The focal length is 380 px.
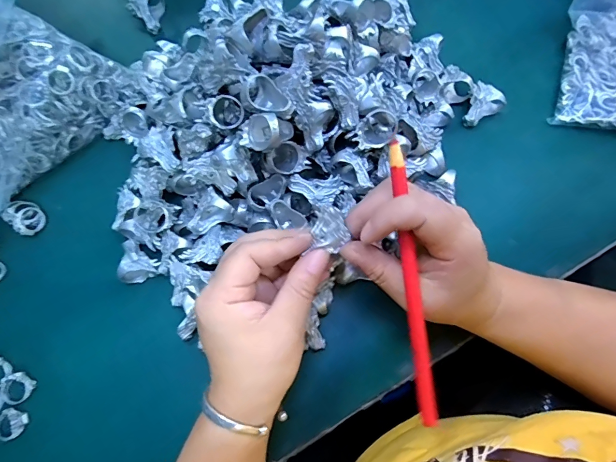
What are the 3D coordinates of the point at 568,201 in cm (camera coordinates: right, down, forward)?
(22.5, -2.5, 32.7)

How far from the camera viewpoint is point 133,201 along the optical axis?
1.041 feet

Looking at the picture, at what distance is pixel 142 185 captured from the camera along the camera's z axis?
30.6 centimetres

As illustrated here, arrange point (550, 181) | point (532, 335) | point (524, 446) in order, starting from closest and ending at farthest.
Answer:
point (524, 446) < point (532, 335) < point (550, 181)

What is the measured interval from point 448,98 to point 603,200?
160 mm

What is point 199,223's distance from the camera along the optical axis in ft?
0.980

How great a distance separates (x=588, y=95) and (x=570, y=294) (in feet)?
0.622

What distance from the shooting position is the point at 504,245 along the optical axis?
1.035 ft

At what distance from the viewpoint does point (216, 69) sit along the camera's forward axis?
271 millimetres

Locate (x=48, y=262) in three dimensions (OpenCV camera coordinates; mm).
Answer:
(-224, 27, 327)

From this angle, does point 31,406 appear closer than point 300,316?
No

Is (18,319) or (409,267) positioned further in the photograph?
(18,319)

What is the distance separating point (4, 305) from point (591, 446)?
420mm

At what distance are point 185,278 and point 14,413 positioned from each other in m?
0.161

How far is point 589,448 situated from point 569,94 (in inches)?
11.56

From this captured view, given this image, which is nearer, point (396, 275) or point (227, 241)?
point (396, 275)

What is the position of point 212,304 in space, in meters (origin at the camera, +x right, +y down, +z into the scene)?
(-0.055, 0.042, 0.216)

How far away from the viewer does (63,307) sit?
31.9cm

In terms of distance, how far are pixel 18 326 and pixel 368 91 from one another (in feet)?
1.100

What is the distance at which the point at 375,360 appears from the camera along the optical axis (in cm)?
29.5

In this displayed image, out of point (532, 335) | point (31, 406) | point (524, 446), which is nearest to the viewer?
point (524, 446)

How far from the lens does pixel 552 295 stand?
0.860 ft

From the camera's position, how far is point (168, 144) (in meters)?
0.303
